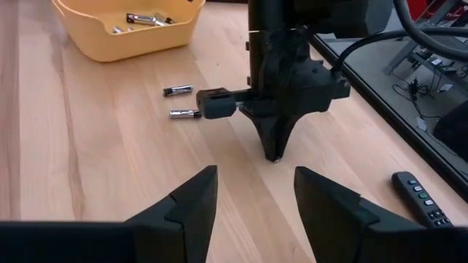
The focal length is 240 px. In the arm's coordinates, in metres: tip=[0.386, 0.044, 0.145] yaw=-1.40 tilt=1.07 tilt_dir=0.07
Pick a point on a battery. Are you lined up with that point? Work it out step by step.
Battery: at (186, 88)
Going straight down, the gripper lands at: (216, 252)
Offset right in the image ≈ -0.058 m
Offset up in the image ≈ 0.213 m
Image right, in the arm's axes = (cos(yaw), sin(yaw)) = (cos(-1.40), sin(-1.40)) = (0.170, -0.985)
Image up, in the arm's axes = (-sin(yaw), cos(yaw)) = (0.985, 0.170)
Move = offset right × image right + offset up × image up = -0.058 × (0.170, -0.985) + 0.213 × (0.985, 0.170) = (0.200, 0.093) m
Target = tip + move = (0.386, 0.044) + (0.200, 0.093) = (0.586, 0.137) m
Length of the move = √(0.200² + 0.093²) = 0.221 m
Lined up (within 0.02 m)? 0.221 ≥ 0.02, so no
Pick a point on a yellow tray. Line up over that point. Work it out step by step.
Yellow tray: at (90, 17)
Going straight down, the gripper lands at: (216, 252)
Offset right in the image ≈ -0.173 m
Offset up in the image ≈ 0.222 m
Image right, in the arm's axes = (cos(yaw), sin(yaw)) = (cos(-1.40), sin(-1.40)) = (0.170, -0.985)
Image up, in the arm's axes = (-sin(yaw), cos(yaw)) = (0.985, 0.170)
Move = offset right × image right + offset up × image up = -0.173 × (0.170, -0.985) + 0.222 × (0.985, 0.170) = (0.189, 0.208) m
Target = tip + move = (0.386, 0.044) + (0.189, 0.208) = (0.575, 0.252) m
Length of the move = √(0.189² + 0.208²) = 0.281 m
Lined up before moving (within 0.02 m)? 0.281 ≥ 0.02, so no
